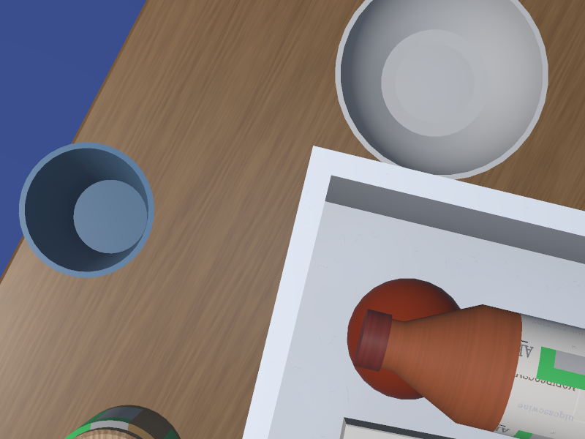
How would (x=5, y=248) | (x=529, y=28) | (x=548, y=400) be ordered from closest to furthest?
(x=548, y=400), (x=529, y=28), (x=5, y=248)

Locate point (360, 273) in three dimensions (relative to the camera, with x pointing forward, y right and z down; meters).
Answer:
(0.801, 0.039, 0.031)

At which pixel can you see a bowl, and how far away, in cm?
(442, 82), 80.3 cm

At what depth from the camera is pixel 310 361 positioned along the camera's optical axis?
0.799m

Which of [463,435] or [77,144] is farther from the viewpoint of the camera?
[463,435]

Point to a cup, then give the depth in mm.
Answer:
(86, 209), 801 mm

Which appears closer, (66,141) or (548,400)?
(548,400)

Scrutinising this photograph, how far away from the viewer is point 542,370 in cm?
68.1

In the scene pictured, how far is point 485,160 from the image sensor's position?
2.534ft

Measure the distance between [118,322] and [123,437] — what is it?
121 millimetres

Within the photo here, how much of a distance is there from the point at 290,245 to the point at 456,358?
14.3 cm

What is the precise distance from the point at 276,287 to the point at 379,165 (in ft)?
0.758

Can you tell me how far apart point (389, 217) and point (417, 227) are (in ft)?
0.057

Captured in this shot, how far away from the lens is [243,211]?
805 mm

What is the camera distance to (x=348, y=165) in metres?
0.585

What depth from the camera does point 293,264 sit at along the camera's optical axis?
1.916 ft

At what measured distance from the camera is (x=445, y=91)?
80.3 centimetres

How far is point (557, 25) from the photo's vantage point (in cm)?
80.9

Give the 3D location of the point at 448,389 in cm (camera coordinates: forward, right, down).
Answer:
(69.0, 7.7, 8.4)
